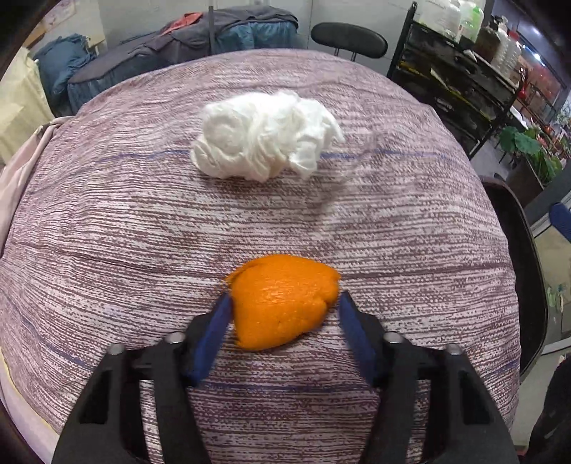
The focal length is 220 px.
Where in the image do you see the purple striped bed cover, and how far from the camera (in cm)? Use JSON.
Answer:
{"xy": [142, 232], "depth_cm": 12.1}

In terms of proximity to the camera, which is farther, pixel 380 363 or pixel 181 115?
pixel 181 115

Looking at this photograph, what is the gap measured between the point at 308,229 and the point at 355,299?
0.054m

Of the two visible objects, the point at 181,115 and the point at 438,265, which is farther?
the point at 181,115

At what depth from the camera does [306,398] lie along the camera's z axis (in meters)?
0.098

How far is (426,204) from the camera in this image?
120 mm

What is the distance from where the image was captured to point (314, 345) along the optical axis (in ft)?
0.393

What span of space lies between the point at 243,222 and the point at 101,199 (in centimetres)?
11.6

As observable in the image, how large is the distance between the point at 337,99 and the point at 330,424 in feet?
0.737

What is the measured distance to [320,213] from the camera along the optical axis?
0.140 metres

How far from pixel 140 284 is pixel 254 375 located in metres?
0.089

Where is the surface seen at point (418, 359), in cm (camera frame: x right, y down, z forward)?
(5.0, 4.5, 6.2)

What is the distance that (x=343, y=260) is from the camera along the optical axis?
0.452 feet

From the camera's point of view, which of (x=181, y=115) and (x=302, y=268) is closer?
(x=302, y=268)

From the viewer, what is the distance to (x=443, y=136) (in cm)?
14.8

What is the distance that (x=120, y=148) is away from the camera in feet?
0.455

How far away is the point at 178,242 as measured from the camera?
0.427ft

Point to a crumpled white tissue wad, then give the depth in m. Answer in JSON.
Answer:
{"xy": [264, 146], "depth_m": 0.101}

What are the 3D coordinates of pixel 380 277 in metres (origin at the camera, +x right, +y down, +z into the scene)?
(0.059, 0.024, 0.128)
